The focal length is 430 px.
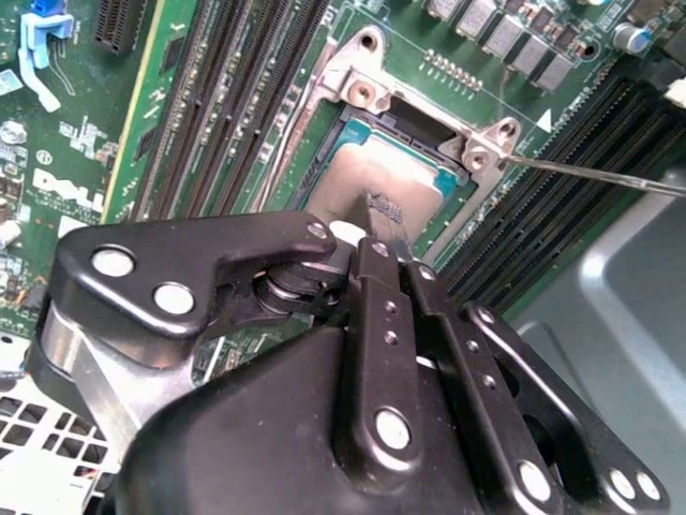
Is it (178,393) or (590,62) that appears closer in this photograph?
(178,393)

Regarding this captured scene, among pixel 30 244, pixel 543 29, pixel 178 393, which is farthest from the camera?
pixel 30 244

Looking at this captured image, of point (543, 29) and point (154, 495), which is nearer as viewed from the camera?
point (154, 495)

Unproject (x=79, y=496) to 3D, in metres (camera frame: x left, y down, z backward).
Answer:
(0.136, 0.125, -0.218)

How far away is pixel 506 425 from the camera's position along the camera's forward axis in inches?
2.97

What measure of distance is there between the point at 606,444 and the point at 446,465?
4.7cm

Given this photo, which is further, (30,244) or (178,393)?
(30,244)

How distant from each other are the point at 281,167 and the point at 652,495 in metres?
0.134

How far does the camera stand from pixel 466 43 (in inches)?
5.13

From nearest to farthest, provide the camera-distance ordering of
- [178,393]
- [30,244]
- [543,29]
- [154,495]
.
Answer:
[154,495] → [178,393] → [543,29] → [30,244]

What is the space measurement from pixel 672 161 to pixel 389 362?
5.79 inches

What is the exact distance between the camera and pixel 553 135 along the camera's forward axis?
14.7cm

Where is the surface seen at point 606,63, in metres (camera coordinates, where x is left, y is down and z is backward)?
(-0.084, -0.061, -0.134)

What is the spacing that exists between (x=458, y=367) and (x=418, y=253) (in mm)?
91

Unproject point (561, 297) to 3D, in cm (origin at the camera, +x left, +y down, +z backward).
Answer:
(-9.3, 1.8, -17.9)

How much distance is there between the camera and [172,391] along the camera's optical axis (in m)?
0.066

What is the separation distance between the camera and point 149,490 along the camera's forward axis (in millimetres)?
46

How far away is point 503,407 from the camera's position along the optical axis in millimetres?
80

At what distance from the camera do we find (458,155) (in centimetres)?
14.8

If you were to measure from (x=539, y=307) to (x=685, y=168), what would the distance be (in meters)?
0.075

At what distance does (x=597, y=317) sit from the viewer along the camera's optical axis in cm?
16.1

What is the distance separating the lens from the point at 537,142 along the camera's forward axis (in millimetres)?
149

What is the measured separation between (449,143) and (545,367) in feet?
0.258
